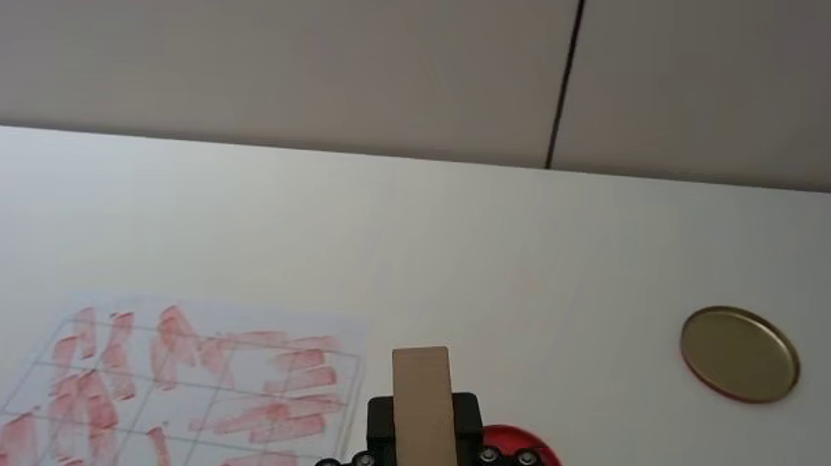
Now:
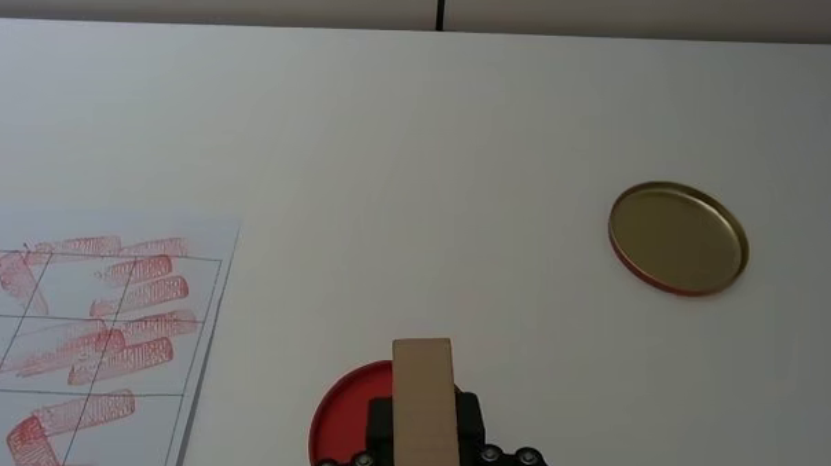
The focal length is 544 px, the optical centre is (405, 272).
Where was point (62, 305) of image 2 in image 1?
[245, 382]
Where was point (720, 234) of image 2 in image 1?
[776, 353]
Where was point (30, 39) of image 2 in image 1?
[224, 177]
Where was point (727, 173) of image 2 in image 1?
[783, 300]
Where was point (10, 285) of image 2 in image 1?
[208, 363]
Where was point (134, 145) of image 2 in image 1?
[296, 260]
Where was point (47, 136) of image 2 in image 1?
[235, 252]
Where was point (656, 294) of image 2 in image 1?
[717, 403]
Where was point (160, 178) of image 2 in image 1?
[315, 287]
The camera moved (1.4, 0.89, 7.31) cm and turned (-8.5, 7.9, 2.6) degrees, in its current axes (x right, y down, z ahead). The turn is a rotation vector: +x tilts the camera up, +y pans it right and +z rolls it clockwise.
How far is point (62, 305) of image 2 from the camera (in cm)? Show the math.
In image 1: (245, 382)
Lens distortion: small
Without the rotation = (245, 382) rotated by (8.5, -7.9, -2.6) degrees = (167, 312)
Parallax in x = 167 - 62 = 105 px
Pixels from centre = 167 - 405 = -238 px
Depth = (focal length * move right - pixels from centre * move ahead) / parallax = (544 * 1.4 - (-238) * 7.31) / 105 = (761.6 - (-1739.78)) / 105 = 2501.38 / 105 = 23.8 cm
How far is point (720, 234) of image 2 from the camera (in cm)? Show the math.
In image 1: (776, 353)
Lens distortion: small
Without the rotation = (776, 353) rotated by (8.5, -7.9, -2.6) degrees = (674, 255)
Parallax in x = 674 - 720 = -46 px
Pixels from centre = 674 - 405 = 269 px
Depth = (focal length * move right - pixels from centre * move ahead) / parallax = (544 * 1.4 - 269 * 7.31) / (-46) = (761.6 - 1966.39) / (-46) = -1204.79 / (-46) = 26.2 cm
